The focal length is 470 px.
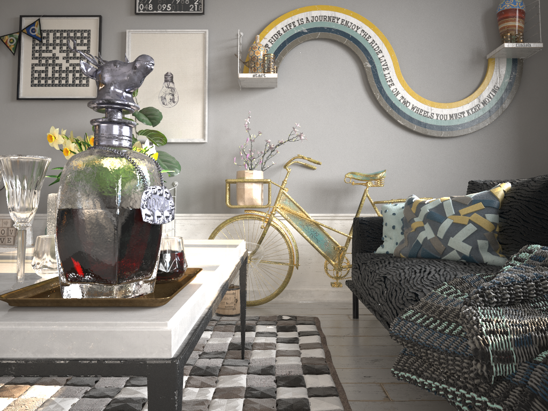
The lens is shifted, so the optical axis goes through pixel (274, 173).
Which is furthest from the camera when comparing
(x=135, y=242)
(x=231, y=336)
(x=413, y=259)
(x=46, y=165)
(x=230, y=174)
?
(x=230, y=174)

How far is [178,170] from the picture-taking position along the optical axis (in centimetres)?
305

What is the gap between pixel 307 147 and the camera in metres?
3.32

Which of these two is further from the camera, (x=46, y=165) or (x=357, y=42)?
(x=357, y=42)

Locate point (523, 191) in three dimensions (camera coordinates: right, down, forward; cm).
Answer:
(102, 7, 194)

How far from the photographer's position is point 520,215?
6.22 feet

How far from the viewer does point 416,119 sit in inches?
130

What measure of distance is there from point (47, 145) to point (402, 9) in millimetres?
2692

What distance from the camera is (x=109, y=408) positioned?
4.86 ft

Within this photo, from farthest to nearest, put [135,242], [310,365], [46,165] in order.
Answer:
[310,365]
[46,165]
[135,242]

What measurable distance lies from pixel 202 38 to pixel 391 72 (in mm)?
1355

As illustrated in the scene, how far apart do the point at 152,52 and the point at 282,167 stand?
1227 mm

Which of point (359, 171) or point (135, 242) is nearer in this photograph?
point (135, 242)

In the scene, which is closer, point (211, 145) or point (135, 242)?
point (135, 242)

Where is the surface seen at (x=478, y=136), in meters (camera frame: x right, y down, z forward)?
(1.44, -0.26, 3.32)

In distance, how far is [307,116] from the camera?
10.9 feet

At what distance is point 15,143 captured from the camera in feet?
10.9

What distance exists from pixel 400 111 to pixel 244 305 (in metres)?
1.93

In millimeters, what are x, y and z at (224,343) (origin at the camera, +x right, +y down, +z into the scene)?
(-226, 779, 2162)

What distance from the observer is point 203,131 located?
10.8 feet

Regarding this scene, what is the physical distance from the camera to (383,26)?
11.1 feet

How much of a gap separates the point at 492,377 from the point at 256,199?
7.49ft

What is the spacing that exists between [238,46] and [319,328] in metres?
2.00
